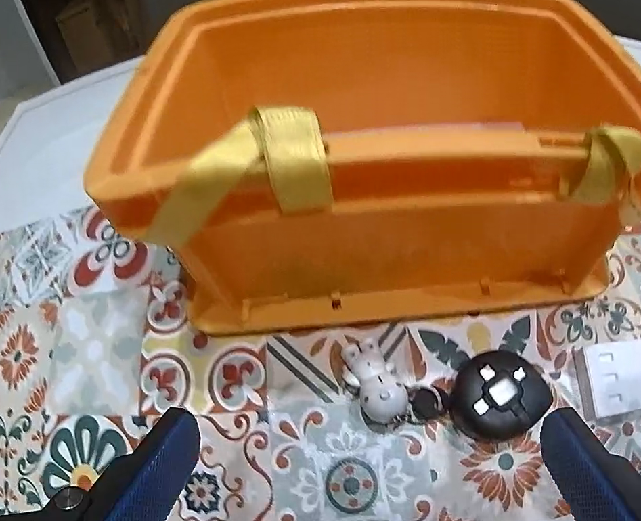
How far is the flat white box at column 626, row 379 from me, looking through this camera? Write numbers in words.
Eight inches
How far is the small white figurine at column 379, row 386 from me, looking through this camera? Write numbers in words.
Eight inches
How far is the surface at column 361, row 178 from me, looking through this camera? Write numbers in words.
Six inches
How far is the orange crate at column 396, row 239 from me, looking through this camera? Write numbers in words.
Eight inches
How far is the surface at column 508, row 105 from me, looking through this camera? Write numbers in words.
Twelve inches
How far is the surface at column 224, row 206 from me, looking through this camera? Write numbers in words.
Seven inches
